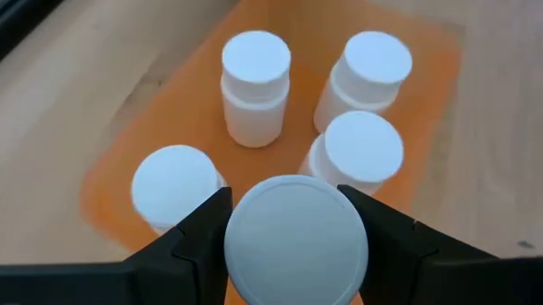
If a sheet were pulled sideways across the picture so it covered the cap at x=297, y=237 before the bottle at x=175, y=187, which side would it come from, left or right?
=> right
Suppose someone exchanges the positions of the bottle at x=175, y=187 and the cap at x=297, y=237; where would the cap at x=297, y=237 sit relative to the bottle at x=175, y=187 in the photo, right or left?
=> left
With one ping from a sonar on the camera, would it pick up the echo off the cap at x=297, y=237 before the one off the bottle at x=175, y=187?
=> yes
